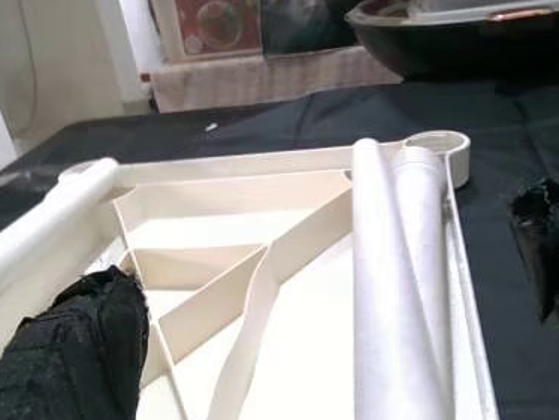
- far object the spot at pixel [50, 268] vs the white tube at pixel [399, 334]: spot at pixel [50, 268]
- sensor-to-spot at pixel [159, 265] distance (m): 0.405
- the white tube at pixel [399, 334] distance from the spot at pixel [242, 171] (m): 0.308
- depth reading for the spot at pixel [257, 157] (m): 0.526
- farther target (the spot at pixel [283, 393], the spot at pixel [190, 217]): spot at pixel [190, 217]
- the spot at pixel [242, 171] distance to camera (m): 0.525
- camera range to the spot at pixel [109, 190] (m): 0.515
